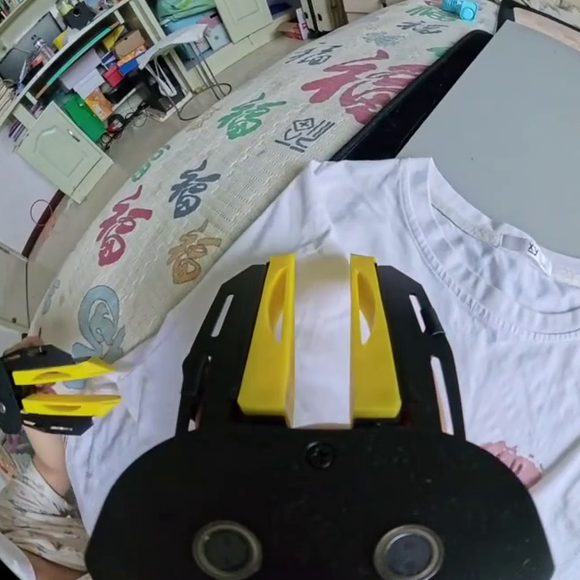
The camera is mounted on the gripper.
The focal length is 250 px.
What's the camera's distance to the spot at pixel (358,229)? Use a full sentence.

The range from the camera to the spot at pixel (358,229) is 0.242 metres.

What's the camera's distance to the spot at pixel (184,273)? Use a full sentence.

The range from the camera to the spot at pixel (184,273) is 0.317 metres.

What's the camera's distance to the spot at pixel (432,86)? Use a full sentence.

The range from the camera to the spot at pixel (432,86) is 0.288 metres.

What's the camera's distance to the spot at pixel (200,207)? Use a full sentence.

The range from the camera to the spot at pixel (200,207) is 0.352 metres.

